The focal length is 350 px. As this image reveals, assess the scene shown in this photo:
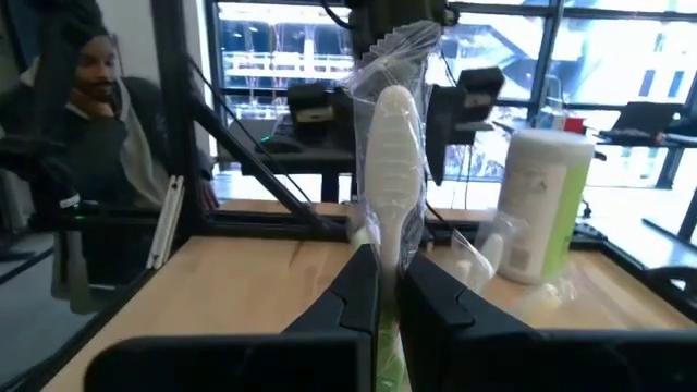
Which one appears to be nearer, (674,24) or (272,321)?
(272,321)

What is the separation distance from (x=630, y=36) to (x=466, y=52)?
1.394m

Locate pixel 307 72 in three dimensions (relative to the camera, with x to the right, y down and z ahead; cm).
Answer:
(-45.1, -117.3, 335.6)

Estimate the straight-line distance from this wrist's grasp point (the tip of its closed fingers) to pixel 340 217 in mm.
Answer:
560

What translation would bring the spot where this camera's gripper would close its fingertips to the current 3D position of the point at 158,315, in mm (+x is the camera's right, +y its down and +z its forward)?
(-246, 125, 310)

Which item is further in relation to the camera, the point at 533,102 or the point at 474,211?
the point at 533,102

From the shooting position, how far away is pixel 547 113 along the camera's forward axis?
6.966 feet

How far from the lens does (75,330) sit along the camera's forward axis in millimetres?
391

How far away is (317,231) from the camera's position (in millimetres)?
618

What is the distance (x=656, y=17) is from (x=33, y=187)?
423.5 centimetres

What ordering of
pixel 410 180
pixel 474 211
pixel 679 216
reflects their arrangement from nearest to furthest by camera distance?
pixel 410 180 < pixel 474 211 < pixel 679 216

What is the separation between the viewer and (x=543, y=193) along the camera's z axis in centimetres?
46.9

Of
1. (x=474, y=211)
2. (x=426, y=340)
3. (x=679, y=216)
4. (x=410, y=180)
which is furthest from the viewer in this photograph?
(x=679, y=216)

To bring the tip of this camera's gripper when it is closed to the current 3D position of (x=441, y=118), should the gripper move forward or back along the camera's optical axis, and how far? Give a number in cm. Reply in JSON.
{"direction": "forward", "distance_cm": 17.9}

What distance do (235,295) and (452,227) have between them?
1.298ft

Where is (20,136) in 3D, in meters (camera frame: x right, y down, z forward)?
(-0.530, -0.093, 0.553)

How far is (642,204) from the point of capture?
3.206 meters

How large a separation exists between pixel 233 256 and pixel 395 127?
517 millimetres

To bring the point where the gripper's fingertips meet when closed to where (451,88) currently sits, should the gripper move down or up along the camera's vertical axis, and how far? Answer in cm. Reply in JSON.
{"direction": "up", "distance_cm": 10.6}

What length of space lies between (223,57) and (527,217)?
3.557 metres

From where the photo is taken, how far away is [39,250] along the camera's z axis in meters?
2.103

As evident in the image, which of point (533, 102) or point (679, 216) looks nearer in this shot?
point (679, 216)

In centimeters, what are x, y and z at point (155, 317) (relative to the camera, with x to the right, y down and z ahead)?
(-23.7, 14.4, 41.5)

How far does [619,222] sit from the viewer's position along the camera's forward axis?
2.921 metres

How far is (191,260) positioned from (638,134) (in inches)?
102.76

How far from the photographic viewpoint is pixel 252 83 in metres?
3.434

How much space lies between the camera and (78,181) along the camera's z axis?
63.5 centimetres
